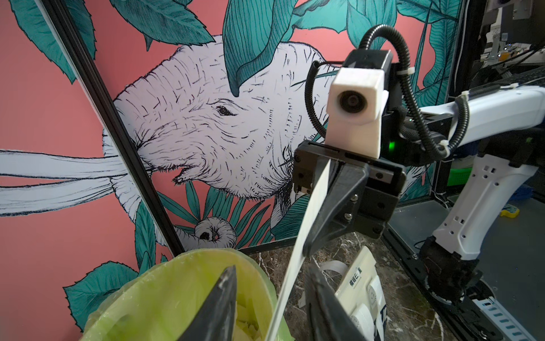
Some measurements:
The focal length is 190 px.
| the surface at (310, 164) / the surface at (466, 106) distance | 232 mm |
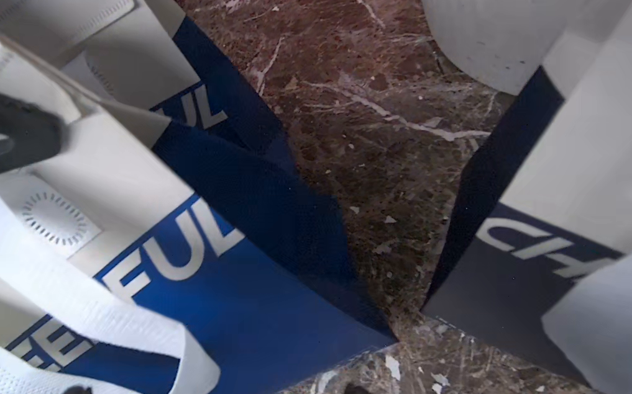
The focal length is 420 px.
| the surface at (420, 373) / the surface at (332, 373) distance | 60 mm |
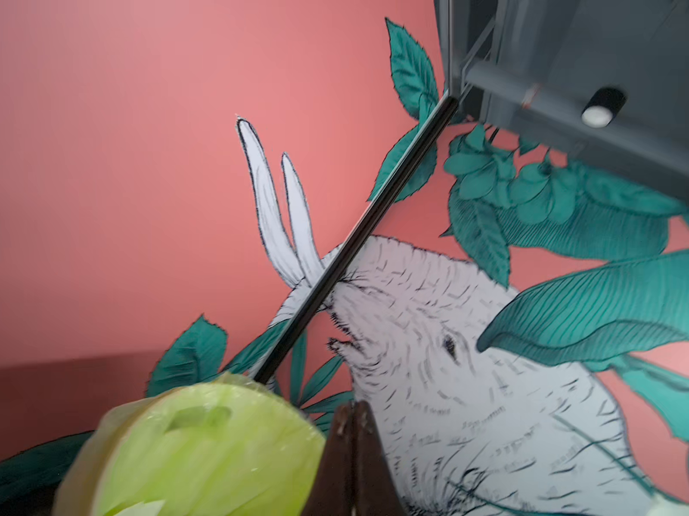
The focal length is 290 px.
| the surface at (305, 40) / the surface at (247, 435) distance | 479 mm |
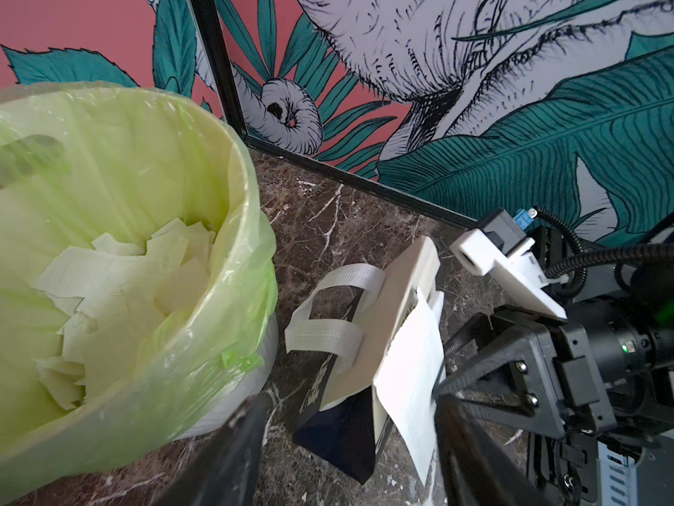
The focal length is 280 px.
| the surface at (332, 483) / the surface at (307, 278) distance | 271 mm |
